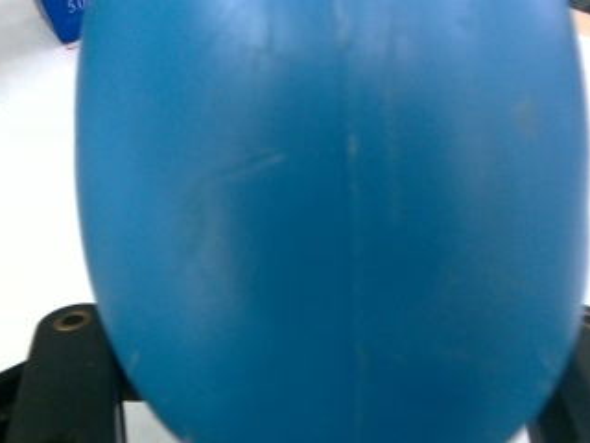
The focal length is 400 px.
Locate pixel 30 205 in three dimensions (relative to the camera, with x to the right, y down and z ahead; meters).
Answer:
(-0.168, -0.010, 0.242)

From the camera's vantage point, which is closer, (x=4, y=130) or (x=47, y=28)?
(x=4, y=130)

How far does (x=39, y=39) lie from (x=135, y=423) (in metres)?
0.40

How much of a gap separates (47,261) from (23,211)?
49 millimetres

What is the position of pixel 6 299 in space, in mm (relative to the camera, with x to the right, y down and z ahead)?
(-152, 41, 200)

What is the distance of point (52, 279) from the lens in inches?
8.17

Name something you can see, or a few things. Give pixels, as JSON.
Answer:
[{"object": "bottle", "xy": [338, 222]}]

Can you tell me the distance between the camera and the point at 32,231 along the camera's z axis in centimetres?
22.9

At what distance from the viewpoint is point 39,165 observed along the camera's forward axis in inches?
10.46

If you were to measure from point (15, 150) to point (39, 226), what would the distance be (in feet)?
0.28

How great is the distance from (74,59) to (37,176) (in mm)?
157

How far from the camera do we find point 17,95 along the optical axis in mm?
323

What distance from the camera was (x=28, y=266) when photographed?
0.21m

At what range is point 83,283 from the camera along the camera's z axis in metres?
0.21

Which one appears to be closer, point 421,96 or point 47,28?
point 421,96

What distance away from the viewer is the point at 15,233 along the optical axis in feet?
0.75

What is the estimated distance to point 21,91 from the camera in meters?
0.33
